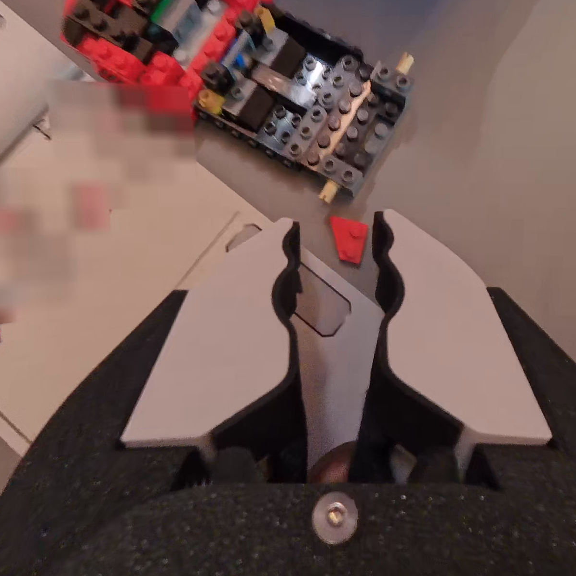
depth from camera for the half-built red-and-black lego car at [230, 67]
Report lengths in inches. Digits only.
5.8
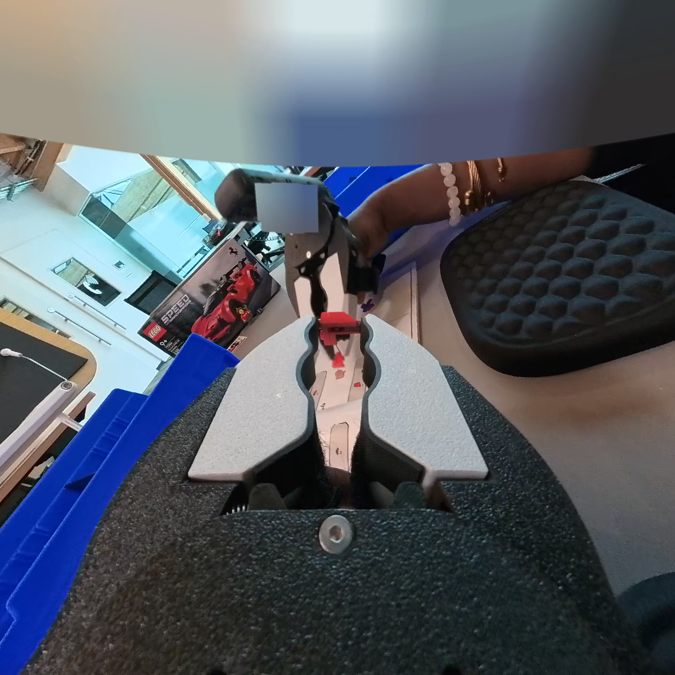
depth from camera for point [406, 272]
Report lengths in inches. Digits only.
13.1
